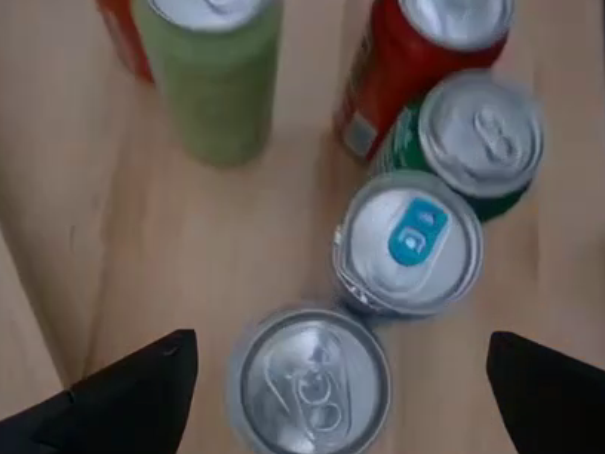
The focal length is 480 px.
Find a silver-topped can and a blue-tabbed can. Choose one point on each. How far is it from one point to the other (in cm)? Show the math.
Silver-topped can: pixel (312, 389), depth ≈ 17.3 cm
Blue-tabbed can: pixel (410, 244), depth ≈ 16.9 cm
Difference across the image ≈ 6.2 cm
Depth difference = 17.3 - 16.9 = 0.4 cm
Distance = √(difference across the image² + depth difference²) = √(6.2² + 0.4²) = 6.2 cm
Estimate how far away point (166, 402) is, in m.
0.087
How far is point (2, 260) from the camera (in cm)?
25.0
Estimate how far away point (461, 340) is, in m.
0.303
